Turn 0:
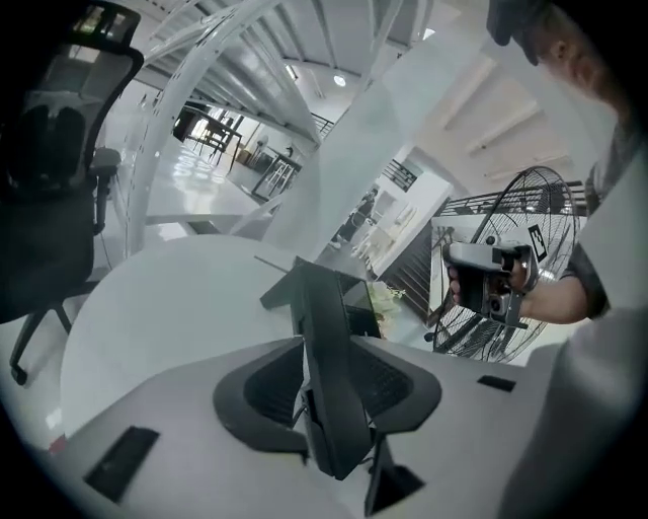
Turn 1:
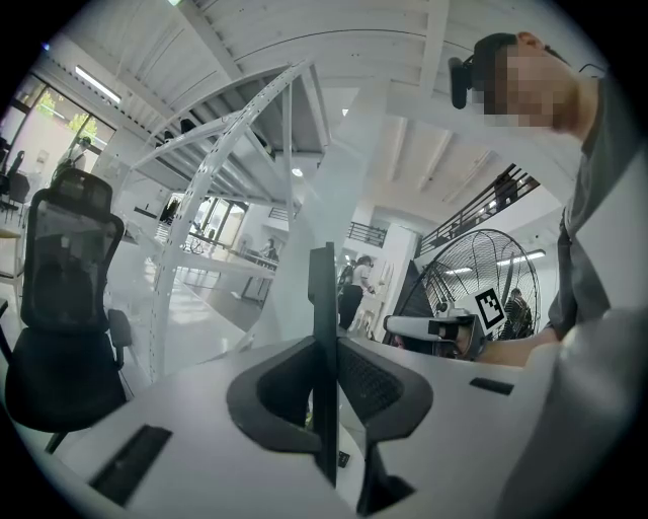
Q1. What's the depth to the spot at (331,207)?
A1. 27.1in.

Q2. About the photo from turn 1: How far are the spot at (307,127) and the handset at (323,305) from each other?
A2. 40.2in.

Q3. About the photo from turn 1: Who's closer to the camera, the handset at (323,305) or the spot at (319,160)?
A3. The handset at (323,305).

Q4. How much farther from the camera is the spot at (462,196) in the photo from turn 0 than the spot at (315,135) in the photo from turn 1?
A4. 138.7in.

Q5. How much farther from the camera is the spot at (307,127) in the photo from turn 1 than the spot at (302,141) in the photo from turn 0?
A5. 5.4in.

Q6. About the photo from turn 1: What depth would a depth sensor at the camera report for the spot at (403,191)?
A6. 219.0in.

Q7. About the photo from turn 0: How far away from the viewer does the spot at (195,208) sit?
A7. 14.3in.

